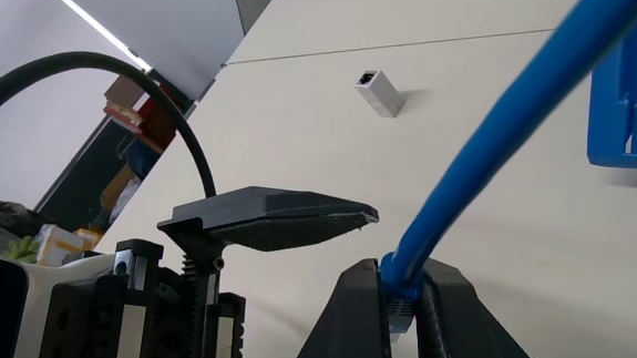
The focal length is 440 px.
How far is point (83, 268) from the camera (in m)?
0.150
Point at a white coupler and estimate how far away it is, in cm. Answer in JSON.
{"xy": [379, 91], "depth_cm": 31.4}
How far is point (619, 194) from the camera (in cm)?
20.6
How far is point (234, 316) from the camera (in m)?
0.175
